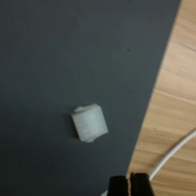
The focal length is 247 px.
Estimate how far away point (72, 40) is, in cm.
20.6
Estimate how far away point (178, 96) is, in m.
0.26
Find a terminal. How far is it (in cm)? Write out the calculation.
Location: (89, 122)
Opposite edges: (84, 105), (95, 139)
Size in the image = √((95 − 84)² + (139 − 105)²) = 36 px
Physical size ≈ 3.2 cm
Depth = focal length × physical size ÷ size in the image = 247 × 3.2 ÷ 36 = 22.0 cm
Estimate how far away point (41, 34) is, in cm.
19.5
